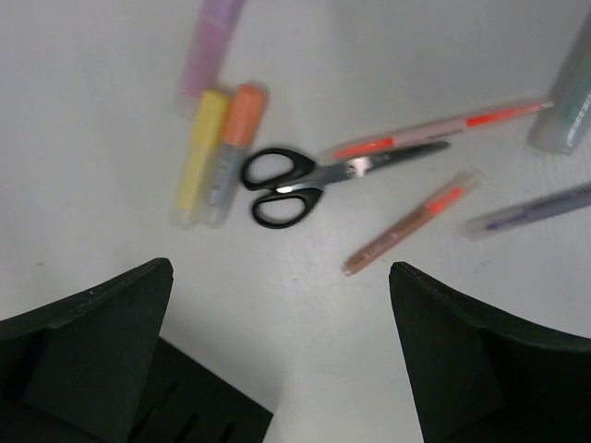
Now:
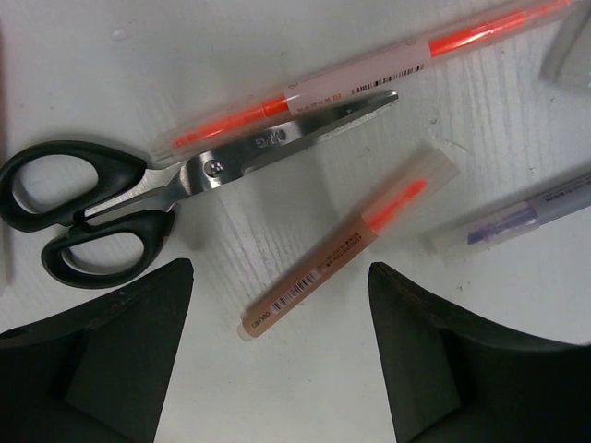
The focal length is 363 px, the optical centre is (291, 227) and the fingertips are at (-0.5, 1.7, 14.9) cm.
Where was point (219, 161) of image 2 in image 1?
[353, 166]
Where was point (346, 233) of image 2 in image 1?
[415, 213]
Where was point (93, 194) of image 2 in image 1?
[287, 176]
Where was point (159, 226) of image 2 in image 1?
[314, 196]
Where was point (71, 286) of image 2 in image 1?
[259, 224]
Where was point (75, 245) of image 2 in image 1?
[269, 201]
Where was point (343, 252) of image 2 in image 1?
[412, 224]
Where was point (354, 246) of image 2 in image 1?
[418, 221]
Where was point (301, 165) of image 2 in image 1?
[396, 174]
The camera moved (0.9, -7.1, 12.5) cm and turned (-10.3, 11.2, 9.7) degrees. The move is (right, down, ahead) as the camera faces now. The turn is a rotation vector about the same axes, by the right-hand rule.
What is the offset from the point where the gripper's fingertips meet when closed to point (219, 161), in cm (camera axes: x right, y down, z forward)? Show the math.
In image 1: (353, 166)
Lens distortion: small
Corrected for the turn = (353, 166) rotated by (10.3, -11.2, -9.7) degrees = (266, 93)
Disparity in y = 93 − 161 = -68 px
Pixels from centre = 93 − 227 = -134 px
Depth = (focal length × move down − pixels from centre × move ahead) ÷ disparity = (363 × (-7.1) − (-134) × 12.5) ÷ (-68) = (-2577.3 − (-1675)) ÷ (-68) = -902.3 ÷ (-68) = 13.3 cm
Right of the camera = (x − centre x) × depth ÷ focal length = (219 − 291) × 13.3 ÷ 363 = -2.6 cm
Down from the camera = (y − centre y) × depth ÷ focal length = (161 − 227) × 13.3 ÷ 363 = -2.4 cm
From the fingertips = (right, down, depth) − fingertips = (-2.6, -2.4, 13.3) − (-0.5, 1.7, 14.9) = (-2.1, -4.1, -1.6) cm
Between the fingers? no
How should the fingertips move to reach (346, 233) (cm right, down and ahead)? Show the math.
In image 1: (415, 213)
Lens distortion: small
Corrected for the turn = (415, 213) rotated by (10.3, -11.2, -9.7) degrees = (333, 134)
Disparity in y = 134 − 233 = -99 px
Pixels from centre = 134 − 227 = -93 px
Depth = (focal length × move down − pixels from centre × move ahead) ÷ disparity = (363 × (-7.1) − (-93) × 12.5) ÷ (-99) = (-2577.3 − (-1162.5)) ÷ (-99) = -1414.8 ÷ (-99) = 14.3 cm
Right of the camera = (x − centre x) × depth ÷ focal length = (346 − 291) × 14.3 ÷ 363 = 2.2 cm
Down from the camera = (y − centre y) × depth ÷ focal length = (233 − 227) × 14.3 ÷ 363 = 0.2 cm
From the fingertips = (right, down, depth) − fingertips = (2.2, 0.2, 14.3) − (-0.5, 1.7, 14.9) = (2.7, -1.5, -0.6) cm
Between the fingers? maybe
